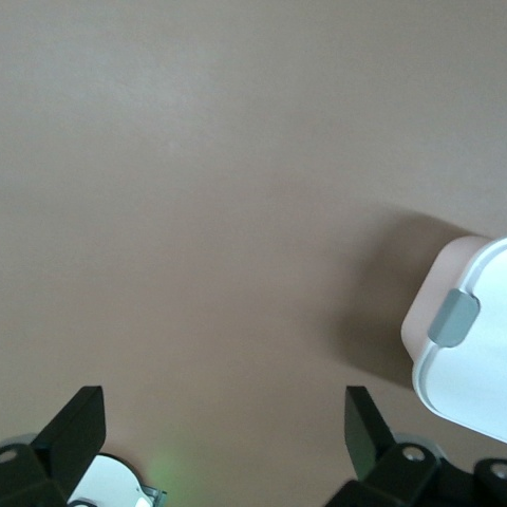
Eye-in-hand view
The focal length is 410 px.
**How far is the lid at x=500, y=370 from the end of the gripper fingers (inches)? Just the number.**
16.1

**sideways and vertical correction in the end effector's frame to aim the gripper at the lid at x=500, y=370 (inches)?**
11.2 right and 3.4 down

